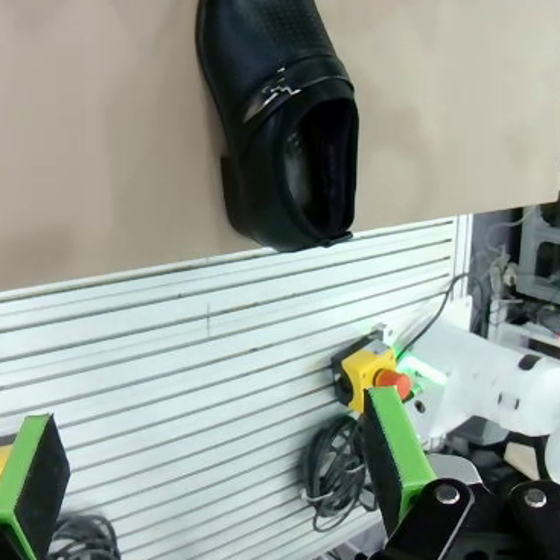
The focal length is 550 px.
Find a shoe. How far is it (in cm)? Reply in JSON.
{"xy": [282, 90], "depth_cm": 36.5}
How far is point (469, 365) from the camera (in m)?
0.744
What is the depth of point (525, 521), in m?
0.081
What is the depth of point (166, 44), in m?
0.393
